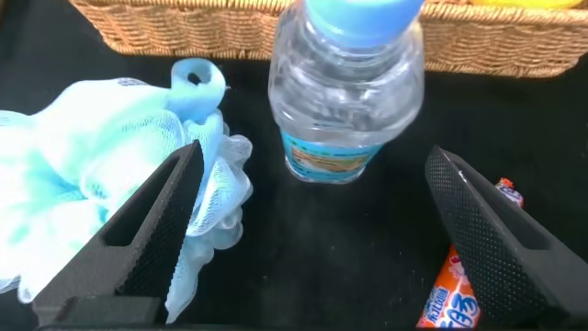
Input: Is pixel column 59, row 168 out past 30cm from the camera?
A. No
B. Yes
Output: A.
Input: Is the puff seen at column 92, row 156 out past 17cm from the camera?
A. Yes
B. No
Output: B.
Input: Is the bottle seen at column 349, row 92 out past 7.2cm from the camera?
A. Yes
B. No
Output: A.
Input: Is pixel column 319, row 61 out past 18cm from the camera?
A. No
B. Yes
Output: A.
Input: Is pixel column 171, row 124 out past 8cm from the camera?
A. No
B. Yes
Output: B.
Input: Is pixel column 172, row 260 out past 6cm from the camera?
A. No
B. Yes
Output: B.
